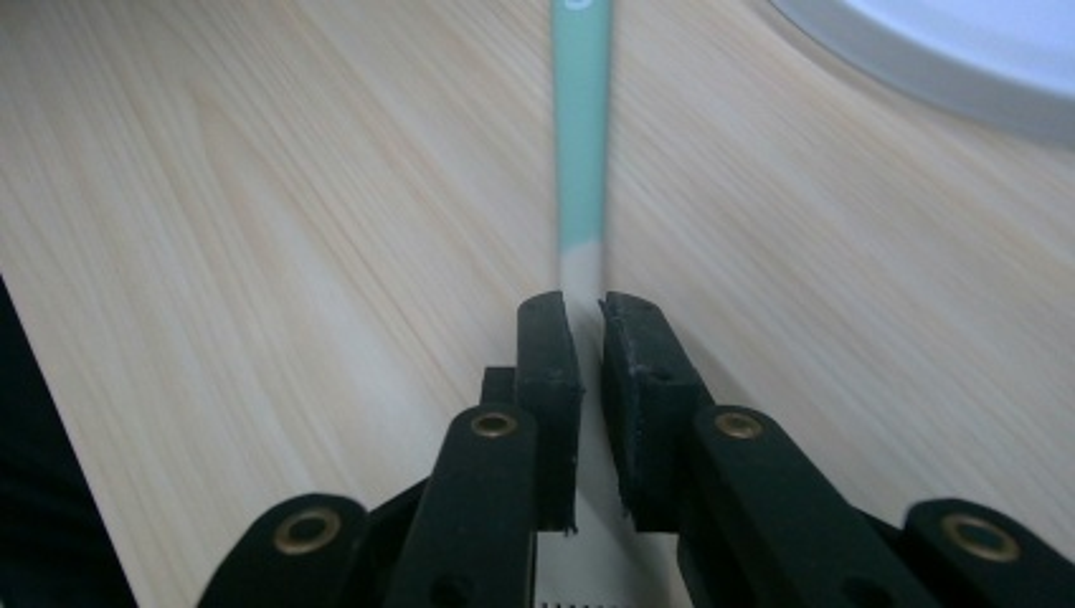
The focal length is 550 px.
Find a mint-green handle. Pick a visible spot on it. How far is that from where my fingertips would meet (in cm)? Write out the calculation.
Where the fingertips would meet: at (580, 335), depth ≈ 11.2 cm
Mint-green handle: at (586, 97), depth ≈ 13.2 cm
Ahead = object depth - fingertip depth = 13.2 - 11.2 = 2.0 cm
Right of the fingertips ≈ 0.3 cm
Down from the fingertips ≈ -5.6 cm
Straight-line distance = sqrt(ahead^2 + right^2 + down^2) = sqrt(2.0^2 + 0.3^2 + (-5.6)^2) = 6.0 cm
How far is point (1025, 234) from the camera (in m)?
0.111
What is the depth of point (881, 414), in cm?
10.5
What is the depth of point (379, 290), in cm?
12.6
